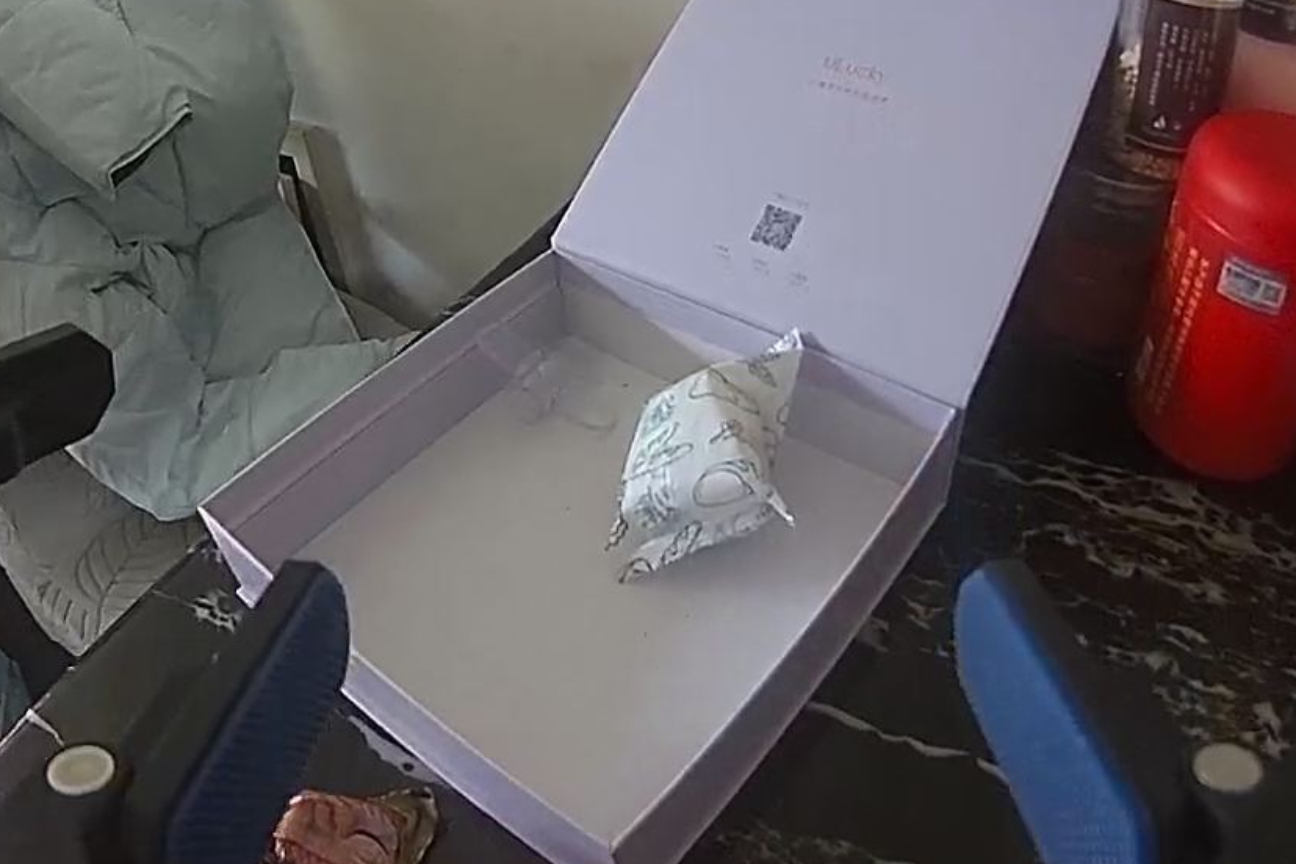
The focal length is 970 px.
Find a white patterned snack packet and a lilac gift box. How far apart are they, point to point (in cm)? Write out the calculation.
White patterned snack packet: pixel (698, 470), depth ≈ 36.5 cm
Lilac gift box: pixel (836, 152), depth ≈ 43.9 cm
Offset in the image plane ≈ 15.1 cm
Depth offset = 43.9 - 36.5 = 7.4 cm
Distance = √(offset in the image plane² + depth offset²) = √(15.1² + 7.4²) = 16.8 cm
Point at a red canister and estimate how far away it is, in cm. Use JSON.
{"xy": [1281, 229], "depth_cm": 32.2}
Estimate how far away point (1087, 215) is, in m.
0.427
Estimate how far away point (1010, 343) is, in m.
0.487
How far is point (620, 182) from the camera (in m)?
0.485
